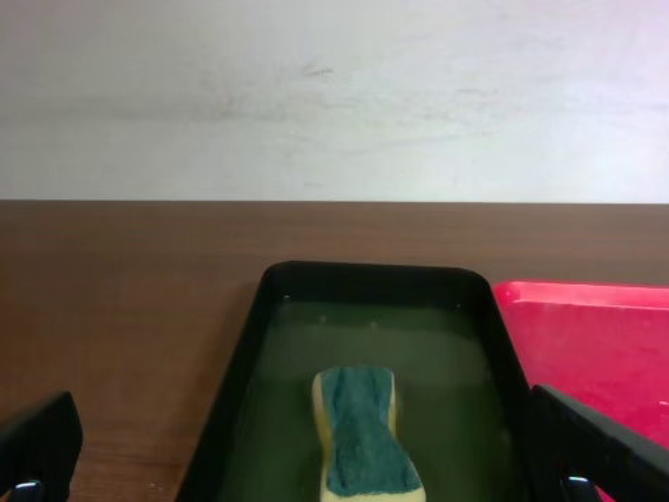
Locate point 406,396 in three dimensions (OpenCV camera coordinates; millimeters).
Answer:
(49, 101, 318)

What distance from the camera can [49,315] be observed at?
1.313 ft

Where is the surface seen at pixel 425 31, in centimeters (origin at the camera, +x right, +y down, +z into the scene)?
(10.5, -25.4, 52.9)

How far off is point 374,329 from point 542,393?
29.0 centimetres

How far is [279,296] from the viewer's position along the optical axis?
15.92 inches

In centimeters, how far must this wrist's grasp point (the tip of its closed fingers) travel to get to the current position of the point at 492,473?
22.1

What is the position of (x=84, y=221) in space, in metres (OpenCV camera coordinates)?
(-0.333, -0.040, 0.579)

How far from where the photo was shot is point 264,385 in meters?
0.32

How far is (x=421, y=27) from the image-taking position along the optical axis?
1.726ft

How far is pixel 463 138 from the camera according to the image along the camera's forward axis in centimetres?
58.7

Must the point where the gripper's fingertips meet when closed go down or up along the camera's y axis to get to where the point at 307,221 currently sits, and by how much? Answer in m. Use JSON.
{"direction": "up", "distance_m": 0.072}

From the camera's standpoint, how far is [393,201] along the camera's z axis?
632 mm

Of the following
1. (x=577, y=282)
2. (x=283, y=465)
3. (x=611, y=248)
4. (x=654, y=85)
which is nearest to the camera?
(x=283, y=465)

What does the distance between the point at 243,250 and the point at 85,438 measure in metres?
0.26

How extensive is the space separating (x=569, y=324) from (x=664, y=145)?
0.35 m

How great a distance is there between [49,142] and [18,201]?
11.2cm

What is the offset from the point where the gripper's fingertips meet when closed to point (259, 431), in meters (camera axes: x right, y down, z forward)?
(-0.041, 0.083, 0.194)

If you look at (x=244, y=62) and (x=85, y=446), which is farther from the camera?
(x=244, y=62)

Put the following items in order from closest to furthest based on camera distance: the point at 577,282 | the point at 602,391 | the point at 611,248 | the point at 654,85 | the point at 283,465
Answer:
the point at 283,465 < the point at 602,391 < the point at 577,282 < the point at 611,248 < the point at 654,85

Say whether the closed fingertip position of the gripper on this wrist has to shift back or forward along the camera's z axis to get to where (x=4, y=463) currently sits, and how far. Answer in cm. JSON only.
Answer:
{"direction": "back", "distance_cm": 2.6}

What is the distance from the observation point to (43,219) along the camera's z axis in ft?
1.92

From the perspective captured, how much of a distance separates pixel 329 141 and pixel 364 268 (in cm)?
25.3

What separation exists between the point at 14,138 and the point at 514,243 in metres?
0.67

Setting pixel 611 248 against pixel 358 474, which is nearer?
pixel 358 474

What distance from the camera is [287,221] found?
0.58 metres

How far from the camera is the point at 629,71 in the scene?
1.791ft

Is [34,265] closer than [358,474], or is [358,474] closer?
[358,474]
